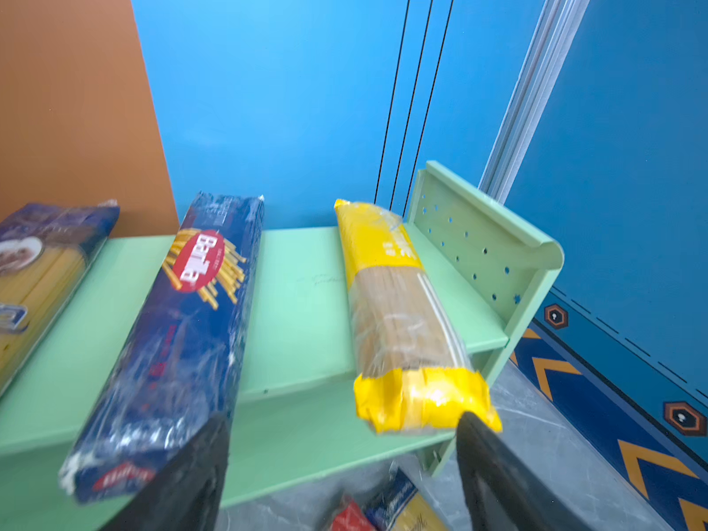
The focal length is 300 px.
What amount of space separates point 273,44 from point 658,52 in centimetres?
49.8

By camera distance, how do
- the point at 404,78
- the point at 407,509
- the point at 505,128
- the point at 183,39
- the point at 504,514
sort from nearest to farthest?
the point at 504,514, the point at 183,39, the point at 407,509, the point at 404,78, the point at 505,128

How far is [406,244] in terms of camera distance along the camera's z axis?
30.2 centimetres

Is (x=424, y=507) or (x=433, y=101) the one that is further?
(x=433, y=101)

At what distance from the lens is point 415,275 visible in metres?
0.258

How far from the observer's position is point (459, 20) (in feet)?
1.425

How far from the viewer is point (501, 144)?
59.1cm

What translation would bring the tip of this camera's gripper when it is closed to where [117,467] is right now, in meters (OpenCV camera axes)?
(-0.101, 0.036, 0.036)

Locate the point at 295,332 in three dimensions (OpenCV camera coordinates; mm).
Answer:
(-47, 50, 238)

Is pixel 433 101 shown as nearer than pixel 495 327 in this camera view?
No

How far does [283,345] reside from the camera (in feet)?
0.743

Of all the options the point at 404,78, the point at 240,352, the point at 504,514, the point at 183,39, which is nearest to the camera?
the point at 504,514

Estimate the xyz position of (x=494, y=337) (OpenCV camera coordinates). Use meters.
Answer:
(0.121, 0.058, 0.264)

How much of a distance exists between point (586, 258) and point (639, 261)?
0.068 metres

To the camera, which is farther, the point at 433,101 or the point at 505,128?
the point at 505,128

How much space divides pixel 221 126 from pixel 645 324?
0.658m

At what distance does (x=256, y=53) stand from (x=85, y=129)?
20.9cm

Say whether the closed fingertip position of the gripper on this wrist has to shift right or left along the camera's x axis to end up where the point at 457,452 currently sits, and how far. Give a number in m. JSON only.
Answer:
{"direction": "right", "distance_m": 0.038}

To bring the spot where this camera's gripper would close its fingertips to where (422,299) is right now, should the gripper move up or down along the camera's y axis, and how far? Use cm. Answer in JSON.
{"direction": "up", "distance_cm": 2.5}

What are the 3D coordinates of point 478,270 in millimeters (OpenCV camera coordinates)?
(127, 4, 309)

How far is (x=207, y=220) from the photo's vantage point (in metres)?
0.275

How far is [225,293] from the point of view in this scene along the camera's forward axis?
0.206 meters

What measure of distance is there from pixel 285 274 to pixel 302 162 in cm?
22.0

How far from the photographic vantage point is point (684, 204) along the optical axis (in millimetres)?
402

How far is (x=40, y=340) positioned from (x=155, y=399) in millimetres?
135

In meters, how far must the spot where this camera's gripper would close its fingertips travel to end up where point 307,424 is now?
0.271

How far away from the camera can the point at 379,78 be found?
1.419 ft
